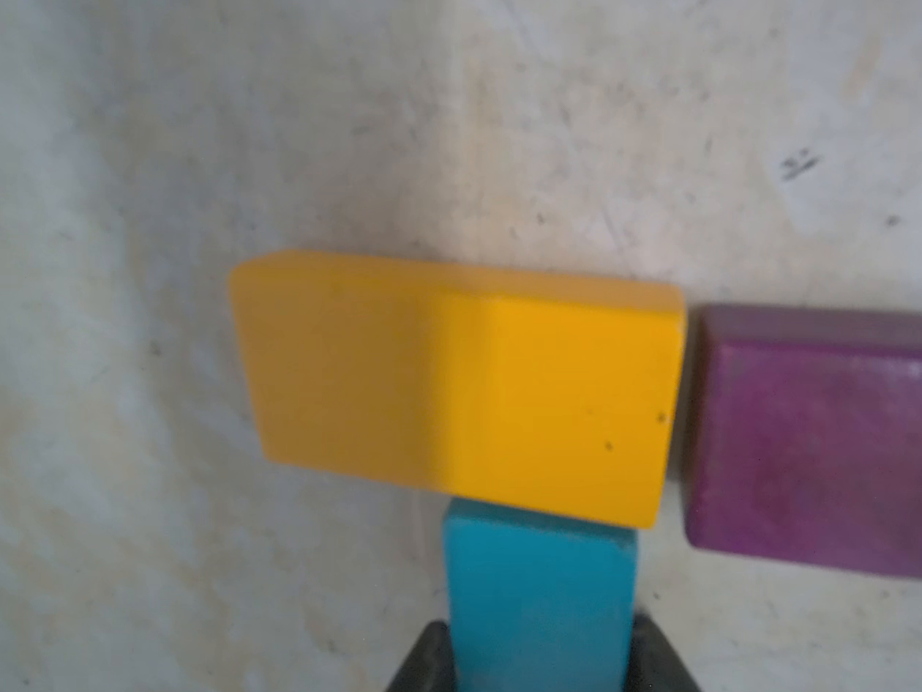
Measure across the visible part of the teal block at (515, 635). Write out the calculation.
True span ≈ 2.8 cm
Opposite edges: (451, 635), (630, 635)
Span in pixels = 630 - 451 = 179 px
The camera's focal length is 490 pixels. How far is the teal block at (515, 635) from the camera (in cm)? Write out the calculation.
Depth = focal length × true span / span in pixels = 490 × 2.8 / 179 = 7.7 cm
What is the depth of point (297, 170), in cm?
7.0
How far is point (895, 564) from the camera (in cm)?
6.0
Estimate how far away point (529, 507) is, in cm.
6.5
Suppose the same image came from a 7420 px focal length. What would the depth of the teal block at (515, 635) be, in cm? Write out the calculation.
Depth = focal length × true span / span in pixels = 7420 × 2.8 / 179 = 116.1 cm
